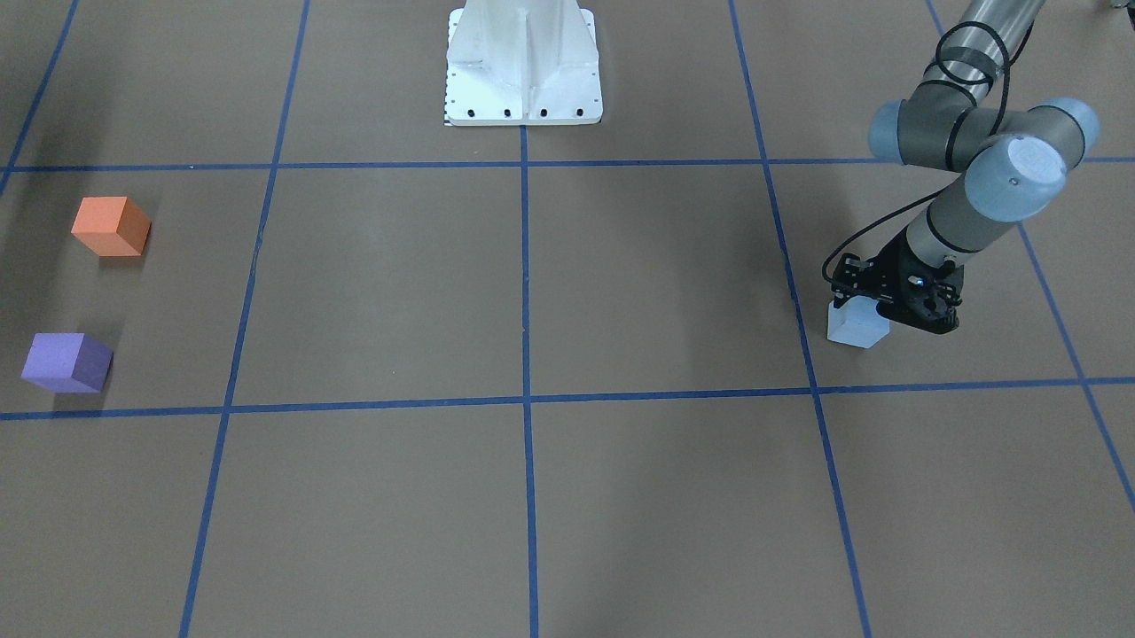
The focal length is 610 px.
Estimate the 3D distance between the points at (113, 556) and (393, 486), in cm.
33.3
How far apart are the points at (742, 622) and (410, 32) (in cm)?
108.6
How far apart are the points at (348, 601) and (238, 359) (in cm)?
35.9
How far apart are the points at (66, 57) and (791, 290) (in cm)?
126.4
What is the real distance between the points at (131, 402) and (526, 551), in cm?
55.7
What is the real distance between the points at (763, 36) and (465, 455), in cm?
93.2
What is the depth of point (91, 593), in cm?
71.5
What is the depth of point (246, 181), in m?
0.963
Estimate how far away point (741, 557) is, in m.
0.764
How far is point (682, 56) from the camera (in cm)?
112.1
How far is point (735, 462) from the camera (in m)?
0.814
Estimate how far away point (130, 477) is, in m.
0.771
